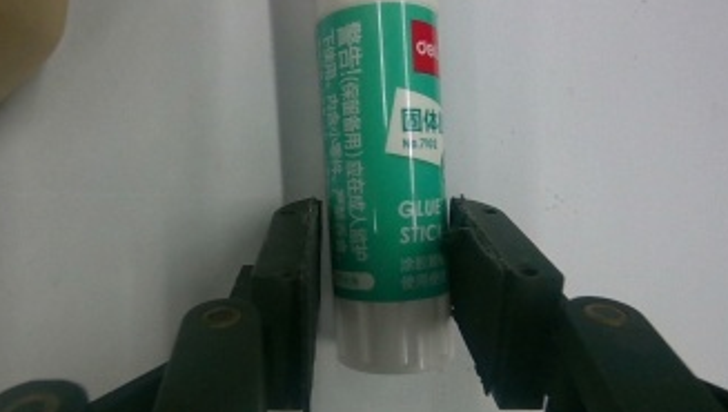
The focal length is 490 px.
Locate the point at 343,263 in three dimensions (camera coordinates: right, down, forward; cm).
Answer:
(-0.4, 1.0, 8.6)

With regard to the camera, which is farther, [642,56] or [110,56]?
[642,56]

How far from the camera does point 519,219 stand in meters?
0.136

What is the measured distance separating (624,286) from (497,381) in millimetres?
101

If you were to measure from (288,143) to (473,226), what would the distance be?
1.82 inches

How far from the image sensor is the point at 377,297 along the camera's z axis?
0.305 ft

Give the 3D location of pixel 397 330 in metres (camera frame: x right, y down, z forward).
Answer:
(0.006, 0.023, 0.091)

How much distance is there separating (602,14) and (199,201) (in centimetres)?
13.1

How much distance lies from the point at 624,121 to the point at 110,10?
0.476ft

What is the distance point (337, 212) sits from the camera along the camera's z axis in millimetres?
86

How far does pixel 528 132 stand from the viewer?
0.452ft

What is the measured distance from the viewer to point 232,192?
0.102 metres

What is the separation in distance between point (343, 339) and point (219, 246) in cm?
3.5

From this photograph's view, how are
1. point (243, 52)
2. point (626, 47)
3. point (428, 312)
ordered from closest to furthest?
point (428, 312) → point (243, 52) → point (626, 47)

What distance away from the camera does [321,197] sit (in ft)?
0.364

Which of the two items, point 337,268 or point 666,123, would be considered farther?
point 666,123

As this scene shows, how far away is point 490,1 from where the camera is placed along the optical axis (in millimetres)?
132

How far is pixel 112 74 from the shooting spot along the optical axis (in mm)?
93

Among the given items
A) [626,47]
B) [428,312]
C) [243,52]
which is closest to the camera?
[428,312]

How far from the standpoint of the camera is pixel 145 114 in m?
0.095

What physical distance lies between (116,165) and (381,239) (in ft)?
0.177

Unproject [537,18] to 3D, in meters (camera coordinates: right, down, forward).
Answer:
(0.049, -0.053, 0.139)
